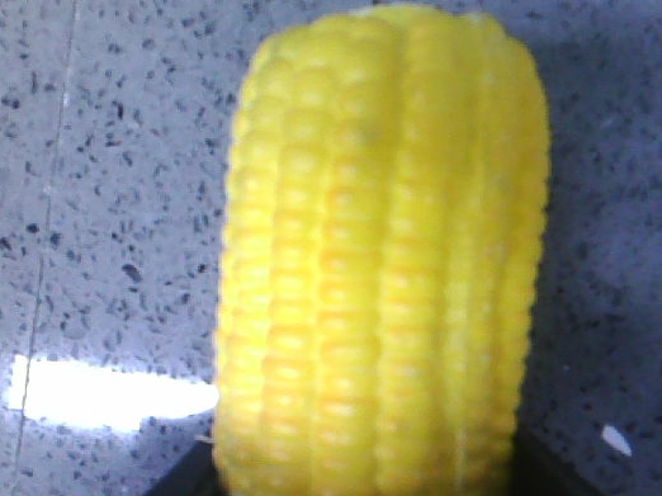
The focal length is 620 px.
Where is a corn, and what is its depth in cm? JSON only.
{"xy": [388, 155], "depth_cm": 8.3}
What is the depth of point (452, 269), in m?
0.084
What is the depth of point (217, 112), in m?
0.130
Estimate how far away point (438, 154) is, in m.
0.084
